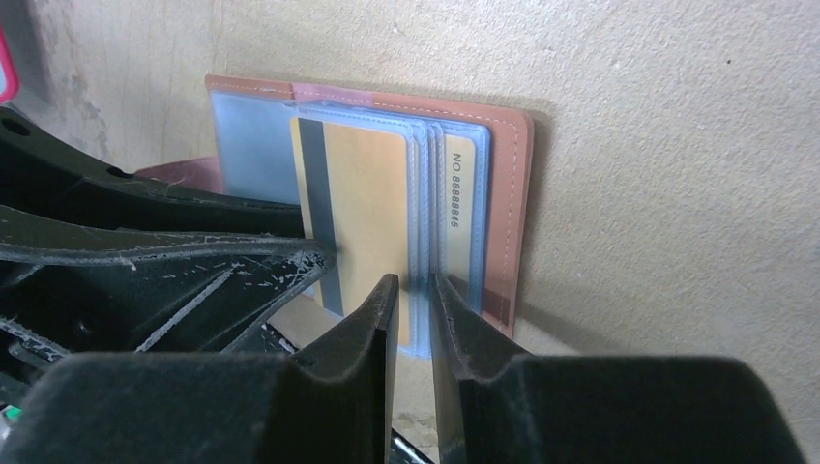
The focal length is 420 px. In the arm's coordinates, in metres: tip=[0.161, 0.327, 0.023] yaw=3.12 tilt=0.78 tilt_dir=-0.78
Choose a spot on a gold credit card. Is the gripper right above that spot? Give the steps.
Gold credit card: at (351, 159)
Going straight down, the gripper lands at: (416, 279)
Gap right in the image: about -0.024 m
Gap up in the image: about 0.041 m
Image right, in the arm's axes = (cos(yaw), sin(yaw)) = (cos(3.12), sin(3.12)) = (-1.000, 0.022)
Image up, in the arm's axes = (-sin(yaw), cos(yaw)) = (-0.022, -1.000)
Move = gap right * image right + gap up * image up = -0.024 * (-1.000, 0.022) + 0.041 * (-0.022, -1.000) = (0.023, -0.042) m
Target = tip + move = (0.161, 0.327) + (0.023, -0.042) = (0.184, 0.285) m
Length of the move = sqrt(0.023^2 + (-0.042)^2) = 0.048 m
Lined up (within 0.02 m)? 0.048 >= 0.02, so no
